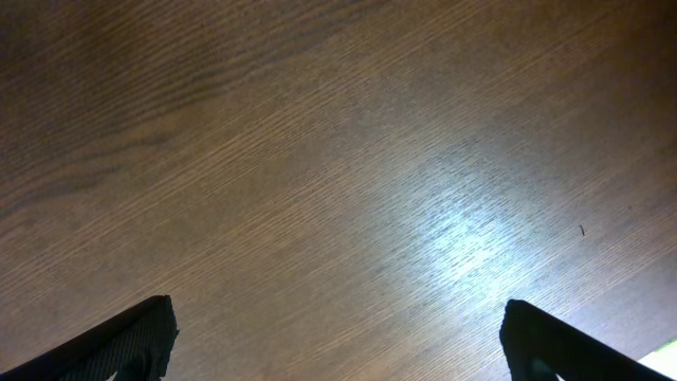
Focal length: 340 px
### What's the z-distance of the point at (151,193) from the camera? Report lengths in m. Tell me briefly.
The distance from the camera to the point at (151,193) is 0.213 m.

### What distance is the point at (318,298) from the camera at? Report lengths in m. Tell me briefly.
The point at (318,298) lies at roughly 0.249 m from the camera.

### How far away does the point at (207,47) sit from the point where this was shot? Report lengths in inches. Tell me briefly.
The point at (207,47) appears at a camera distance of 7.8 in.

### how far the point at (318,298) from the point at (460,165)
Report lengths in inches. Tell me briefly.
Measured point to point, the point at (318,298) and the point at (460,165) are 5.4 in apart.

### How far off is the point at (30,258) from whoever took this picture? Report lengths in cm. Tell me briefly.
The point at (30,258) appears at a camera distance of 21.4 cm.

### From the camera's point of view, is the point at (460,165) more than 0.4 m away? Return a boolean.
False

